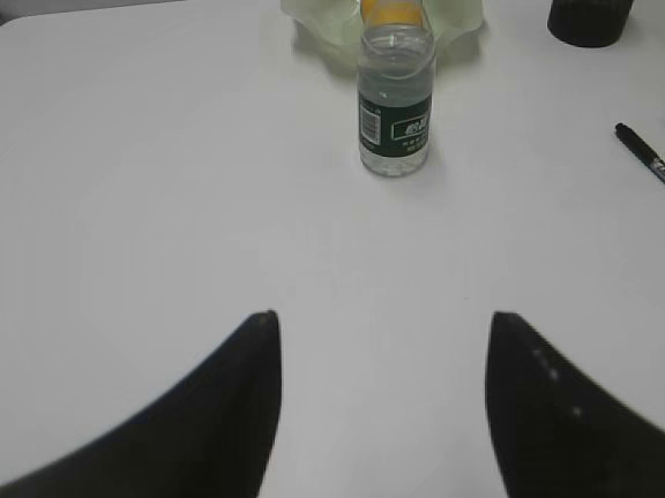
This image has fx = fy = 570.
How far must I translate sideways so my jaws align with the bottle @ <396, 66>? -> Right by 1.4 cm.
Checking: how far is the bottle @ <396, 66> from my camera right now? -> 39.5 cm.
